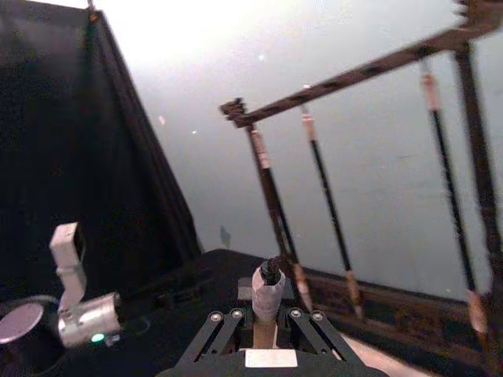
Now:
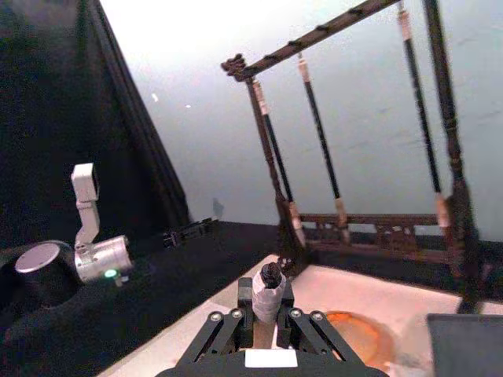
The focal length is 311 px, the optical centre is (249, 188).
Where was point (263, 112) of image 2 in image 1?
[264, 165]
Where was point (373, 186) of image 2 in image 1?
[391, 237]
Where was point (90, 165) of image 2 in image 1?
[73, 226]
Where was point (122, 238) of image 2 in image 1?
[112, 296]
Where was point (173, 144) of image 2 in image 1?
[180, 168]
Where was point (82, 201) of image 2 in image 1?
[64, 267]
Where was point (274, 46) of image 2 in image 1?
[281, 79]
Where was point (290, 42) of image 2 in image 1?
[292, 95]
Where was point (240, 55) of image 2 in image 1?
[239, 99]
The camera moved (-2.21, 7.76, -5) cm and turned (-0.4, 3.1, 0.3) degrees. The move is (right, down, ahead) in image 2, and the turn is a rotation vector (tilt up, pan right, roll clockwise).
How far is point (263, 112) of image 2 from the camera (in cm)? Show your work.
Same point in image 1: (264, 165)
Lens distortion: small
With the camera's turn undone = (264, 165) rotated by (0.4, -3.1, -0.3) degrees = (247, 163)
Parallax in y = 163 − 112 = 51 px
Pixels from centre = 163 − 188 = -25 px
Depth = (focal length × move down − pixels from centre × move ahead) ÷ parallax = (311 × 7.76 − (-25) × (-5)) ÷ 51 = (2413.36 − 125) ÷ 51 = 2288.36 ÷ 51 = 44.9 cm
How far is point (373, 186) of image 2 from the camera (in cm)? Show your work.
Same point in image 1: (391, 237)
Lens distortion: small
With the camera's turn undone = (391, 237) rotated by (0.4, -3.1, -0.3) degrees = (371, 233)
Parallax in y = 233 − 186 = 47 px
Pixels from centre = 233 − 188 = 45 px
Depth = (focal length × move down − pixels from centre × move ahead) ÷ parallax = (311 × 7.76 − 45 × (-5)) ÷ 47 = (2413.36 − (-225)) ÷ 47 = 2638.36 ÷ 47 = 56.1 cm
